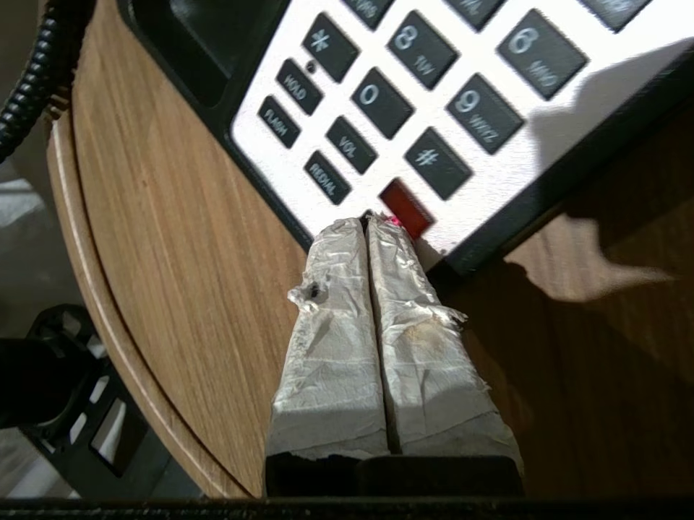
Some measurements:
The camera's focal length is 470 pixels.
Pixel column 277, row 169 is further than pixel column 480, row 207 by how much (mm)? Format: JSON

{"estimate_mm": 33}

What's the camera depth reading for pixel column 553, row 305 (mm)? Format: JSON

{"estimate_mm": 141}

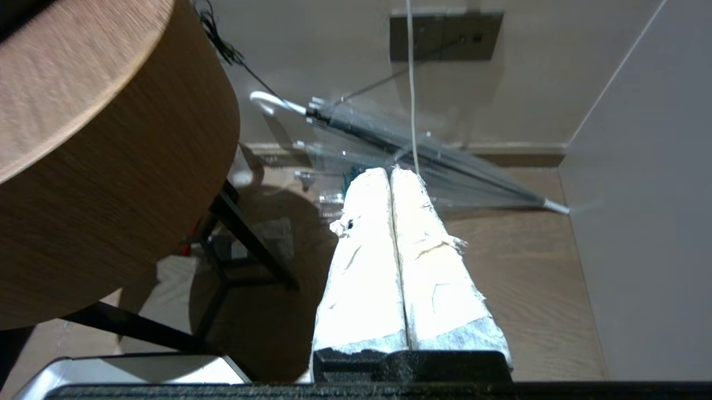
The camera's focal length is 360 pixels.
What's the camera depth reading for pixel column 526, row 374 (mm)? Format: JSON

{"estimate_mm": 666}

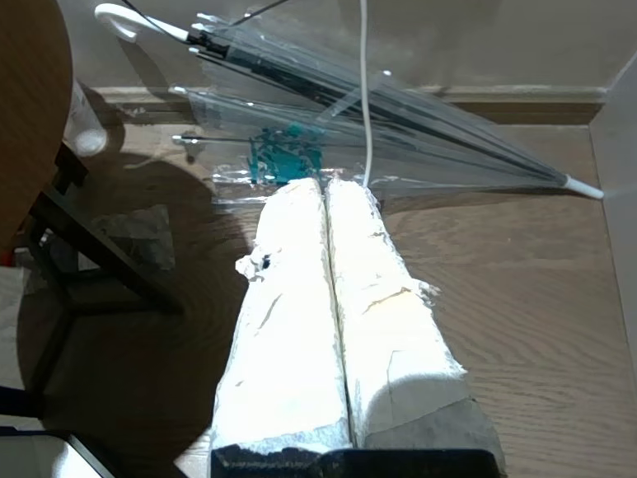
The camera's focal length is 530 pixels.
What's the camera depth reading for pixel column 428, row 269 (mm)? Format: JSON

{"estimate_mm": 768}

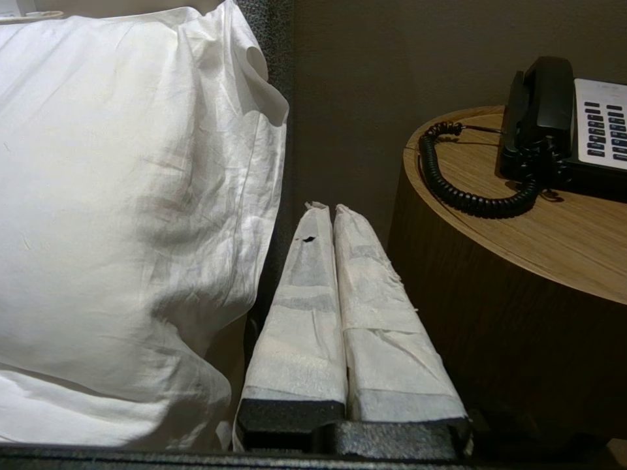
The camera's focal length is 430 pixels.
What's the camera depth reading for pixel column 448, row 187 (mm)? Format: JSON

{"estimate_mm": 409}

